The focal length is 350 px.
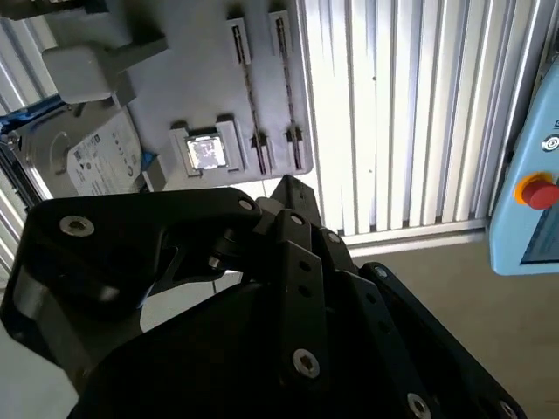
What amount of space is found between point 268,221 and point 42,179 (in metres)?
0.176

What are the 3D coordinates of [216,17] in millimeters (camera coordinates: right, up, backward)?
(-53, 163, -292)

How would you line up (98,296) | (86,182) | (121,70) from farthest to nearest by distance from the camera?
(86,182) → (121,70) → (98,296)

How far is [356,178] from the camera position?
387mm

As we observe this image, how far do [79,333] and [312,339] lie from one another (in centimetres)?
4.5

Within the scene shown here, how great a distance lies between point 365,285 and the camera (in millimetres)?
97

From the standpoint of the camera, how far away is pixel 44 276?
6.8cm

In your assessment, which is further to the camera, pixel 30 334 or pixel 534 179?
pixel 534 179

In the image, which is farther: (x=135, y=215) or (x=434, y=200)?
(x=434, y=200)

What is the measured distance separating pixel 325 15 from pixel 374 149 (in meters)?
0.140

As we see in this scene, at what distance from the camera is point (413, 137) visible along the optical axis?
0.361 meters

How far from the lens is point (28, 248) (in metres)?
0.068

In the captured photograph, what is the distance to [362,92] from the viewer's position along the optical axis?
334 mm

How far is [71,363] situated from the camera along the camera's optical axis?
2.57 inches

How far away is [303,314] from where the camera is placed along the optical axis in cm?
7.4

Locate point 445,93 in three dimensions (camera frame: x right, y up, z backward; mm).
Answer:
(163, 113, -336)

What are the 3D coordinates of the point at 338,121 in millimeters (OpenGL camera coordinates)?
(61, 88, -350)

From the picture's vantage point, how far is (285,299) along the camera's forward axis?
0.248 feet

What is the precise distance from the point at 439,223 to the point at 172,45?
0.354 m

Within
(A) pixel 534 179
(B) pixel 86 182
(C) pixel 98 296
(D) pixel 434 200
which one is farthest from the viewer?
(D) pixel 434 200

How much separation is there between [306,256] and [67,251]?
5.8cm

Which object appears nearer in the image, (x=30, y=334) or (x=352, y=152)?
(x=30, y=334)

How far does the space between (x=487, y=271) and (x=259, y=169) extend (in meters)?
0.348
